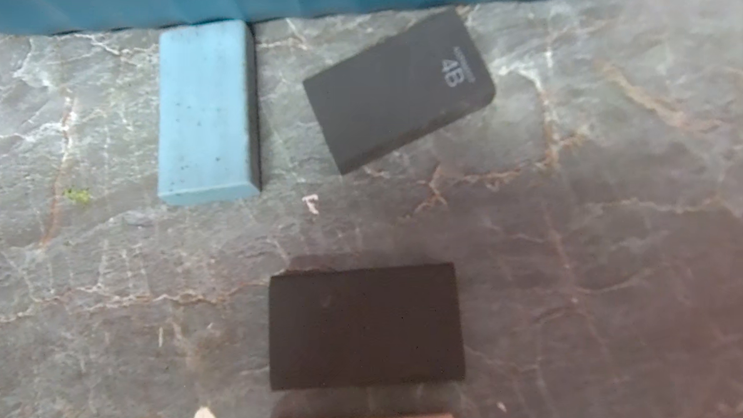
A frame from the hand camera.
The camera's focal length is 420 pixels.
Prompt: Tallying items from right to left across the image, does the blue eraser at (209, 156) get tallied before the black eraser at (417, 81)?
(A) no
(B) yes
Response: (A)

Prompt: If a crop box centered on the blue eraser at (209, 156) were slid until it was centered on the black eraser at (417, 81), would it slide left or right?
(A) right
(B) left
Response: (A)

